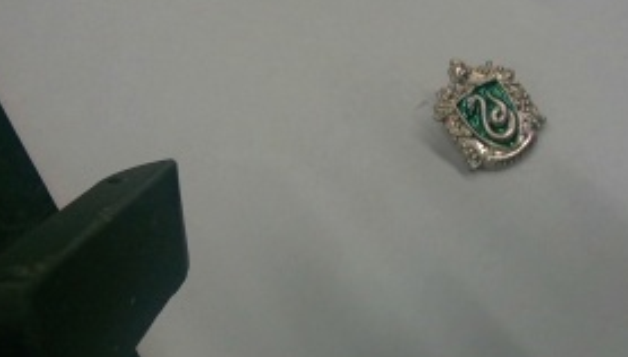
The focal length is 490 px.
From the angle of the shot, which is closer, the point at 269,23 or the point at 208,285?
the point at 208,285

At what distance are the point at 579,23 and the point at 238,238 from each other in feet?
0.498

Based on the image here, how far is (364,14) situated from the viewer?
0.203 metres

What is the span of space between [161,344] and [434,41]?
0.465 feet

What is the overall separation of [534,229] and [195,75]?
0.464ft

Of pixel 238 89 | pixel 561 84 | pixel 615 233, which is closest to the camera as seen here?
pixel 615 233

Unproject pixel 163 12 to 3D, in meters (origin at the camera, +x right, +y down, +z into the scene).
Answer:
(-0.067, -0.075, 0.228)

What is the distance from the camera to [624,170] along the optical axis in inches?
5.78

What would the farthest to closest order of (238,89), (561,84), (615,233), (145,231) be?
(238,89)
(561,84)
(615,233)
(145,231)

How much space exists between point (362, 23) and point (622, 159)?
112mm

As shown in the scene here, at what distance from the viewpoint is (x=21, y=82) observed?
0.222 metres

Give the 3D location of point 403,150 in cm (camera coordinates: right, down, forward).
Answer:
(3.1, -1.0, 16.7)

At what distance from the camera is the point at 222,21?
217mm

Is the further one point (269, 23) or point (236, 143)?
point (269, 23)

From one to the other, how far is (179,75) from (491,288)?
0.145 meters

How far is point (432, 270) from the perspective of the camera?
14.6 cm

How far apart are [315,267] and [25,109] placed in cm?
14.2

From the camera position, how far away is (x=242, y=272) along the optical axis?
0.521ft

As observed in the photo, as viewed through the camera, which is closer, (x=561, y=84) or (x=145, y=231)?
(x=145, y=231)

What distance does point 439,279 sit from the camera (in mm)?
144

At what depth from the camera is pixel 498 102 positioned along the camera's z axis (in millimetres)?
156

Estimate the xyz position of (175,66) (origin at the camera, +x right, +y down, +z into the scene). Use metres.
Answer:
(-0.056, -0.046, 0.209)

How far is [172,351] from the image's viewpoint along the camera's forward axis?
0.151 m
